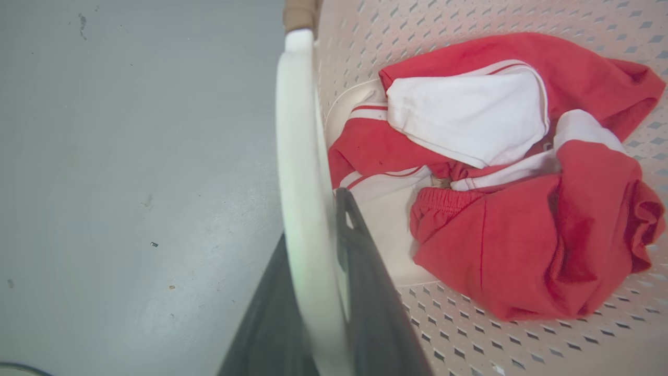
estimated depth of the spot at pixel [342, 165]: 9.4 in
the spot at pixel [456, 46] z-depth: 8.7 in
the spot at pixel [103, 184] distance from viewpoint: 15.5 in
depth reading for the spot at pixel [511, 272]: 7.5 in
